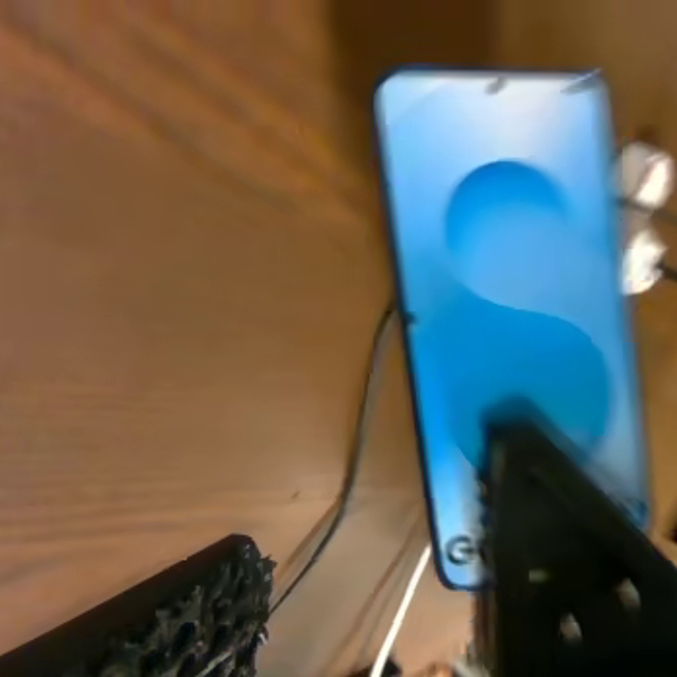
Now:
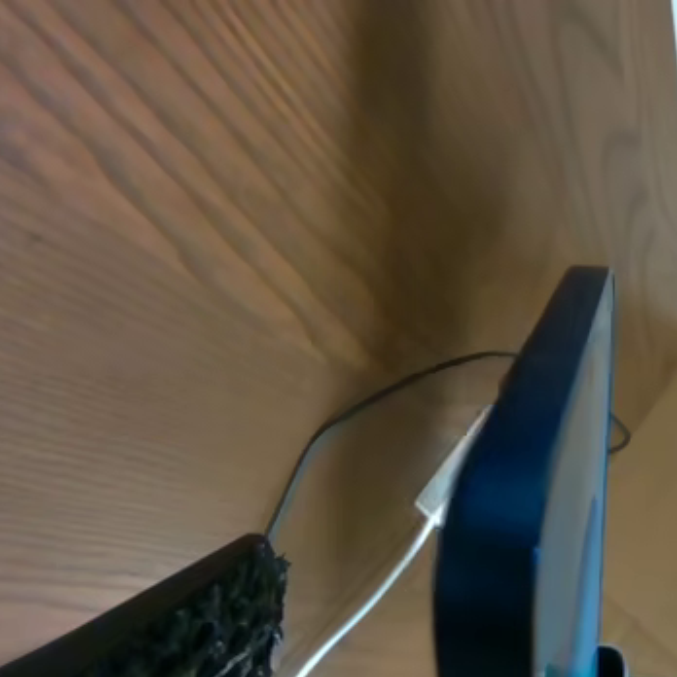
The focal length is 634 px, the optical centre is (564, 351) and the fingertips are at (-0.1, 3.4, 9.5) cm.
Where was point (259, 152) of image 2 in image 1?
out of view
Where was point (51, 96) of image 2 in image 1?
out of view
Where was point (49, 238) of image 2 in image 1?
out of view
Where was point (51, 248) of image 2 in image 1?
out of view
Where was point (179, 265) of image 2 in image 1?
[154, 142]
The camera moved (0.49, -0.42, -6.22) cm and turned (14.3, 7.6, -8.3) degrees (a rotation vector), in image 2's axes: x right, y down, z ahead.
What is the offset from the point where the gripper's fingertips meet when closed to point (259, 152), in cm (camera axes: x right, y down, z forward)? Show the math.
Match in image 1: out of view, so can't triangulate
Estimated depth ≈ 27.4 cm
Right of the camera ≈ -13.3 cm
Down from the camera ≈ -8.7 cm
From the fingertips = (right, down, depth) - fingertips = (-13.3, -8.7, 27.4) - (-0.1, 3.4, 9.5) = (-13.2, -12.1, 17.9) cm
Is that point where the fingertips would close? no
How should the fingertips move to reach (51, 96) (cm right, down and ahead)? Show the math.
Match in image 1: out of view, so can't triangulate
Estimated depth ≈ 20.7 cm
Right of the camera ≈ -17.0 cm
Down from the camera ≈ -8.4 cm
From the fingertips = (right, down, depth) - fingertips = (-17.0, -8.4, 20.7) - (-0.1, 3.4, 9.5) = (-16.9, -11.8, 11.2) cm
Is that point where the fingertips would close? no
